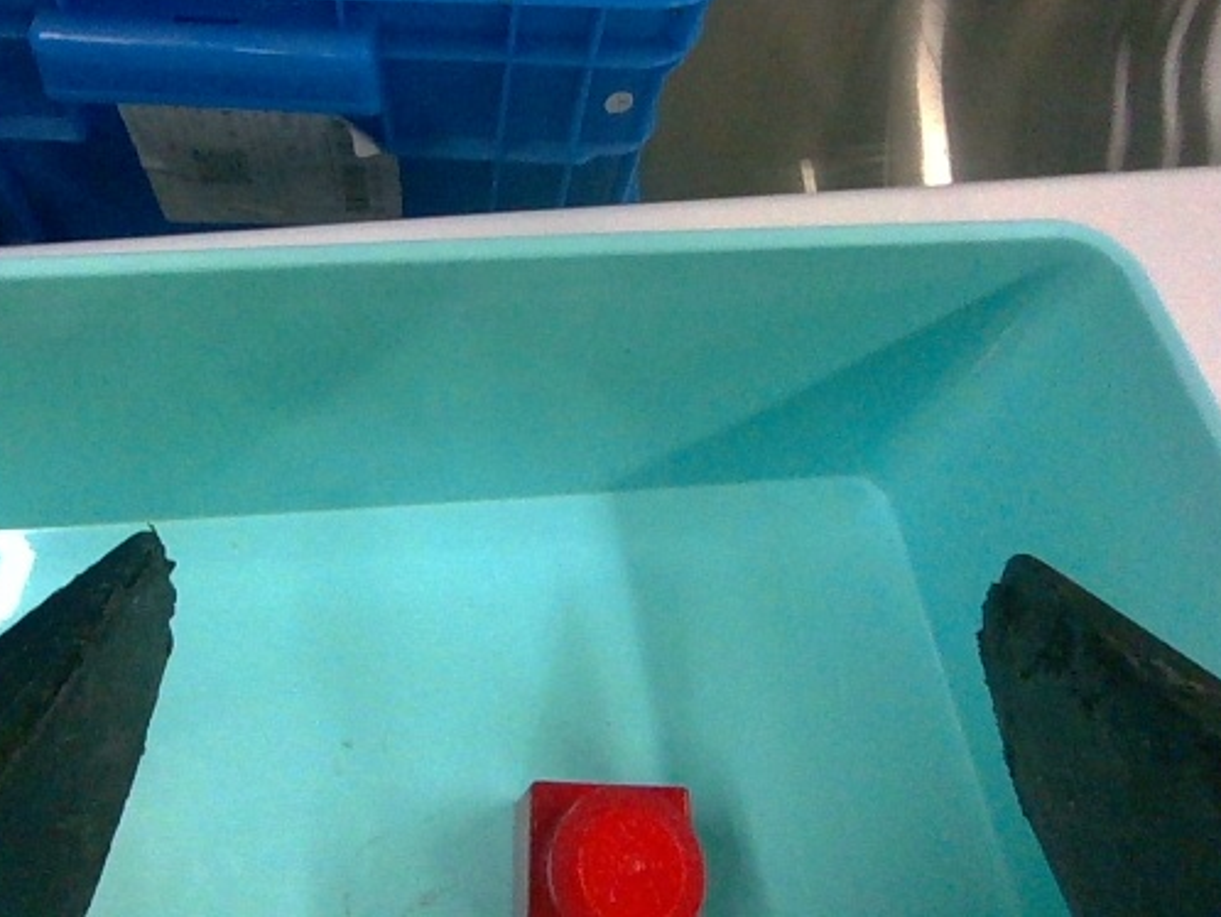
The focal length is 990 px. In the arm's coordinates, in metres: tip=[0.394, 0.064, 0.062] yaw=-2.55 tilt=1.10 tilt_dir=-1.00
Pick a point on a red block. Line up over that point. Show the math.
Red block: at (616, 852)
Going straight down, the gripper lands at: (508, 796)
Offset right in the image ≈ 0.015 m
Offset up in the image ≈ -0.016 m
Image right, in the arm's axes = (cos(yaw), sin(yaw)) = (cos(-2.55), sin(-2.55)) = (-0.830, -0.558)
Image up, in the arm's axes = (-sin(yaw), cos(yaw)) = (0.558, -0.830)
Move = offset right × image right + offset up × image up = 0.015 × (-0.830, -0.558) + (-0.016) × (0.558, -0.830) = (-0.021, 0.005) m
Target = tip + move = (0.394, 0.064) + (-0.021, 0.005) = (0.373, 0.069) m
Length of the move = √((-0.021)² + 0.005²) = 0.022 m
Lined up before moving (within 0.02 m)? 0.022 ≥ 0.02, so no
